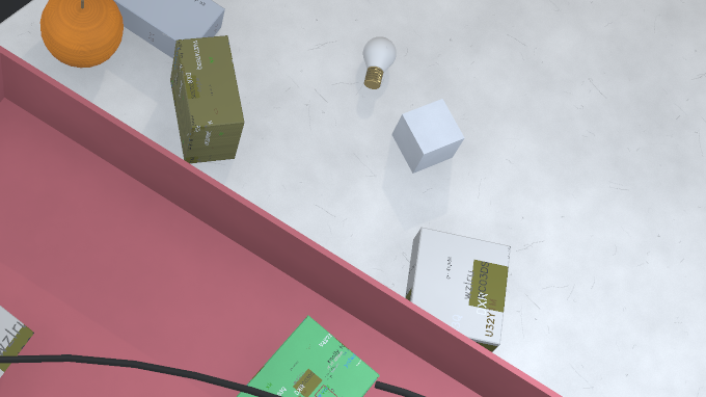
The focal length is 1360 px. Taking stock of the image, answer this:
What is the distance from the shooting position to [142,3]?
107.2 cm

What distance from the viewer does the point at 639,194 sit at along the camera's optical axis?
1.128 meters

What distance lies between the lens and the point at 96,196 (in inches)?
40.64

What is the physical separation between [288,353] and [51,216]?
0.731 ft

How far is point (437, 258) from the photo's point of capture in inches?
40.94

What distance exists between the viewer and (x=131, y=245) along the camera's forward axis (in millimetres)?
1023

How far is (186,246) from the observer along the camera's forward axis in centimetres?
103.1

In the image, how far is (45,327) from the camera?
38.80 inches

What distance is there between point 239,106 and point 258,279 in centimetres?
13.2

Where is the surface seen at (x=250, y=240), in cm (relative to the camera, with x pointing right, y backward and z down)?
(-7.7, -102.2, 3.2)

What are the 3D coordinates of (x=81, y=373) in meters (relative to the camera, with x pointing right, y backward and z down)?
(-0.196, -0.978, 0.127)

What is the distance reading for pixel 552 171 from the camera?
3.678 feet

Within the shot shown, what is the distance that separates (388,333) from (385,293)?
0.213 ft
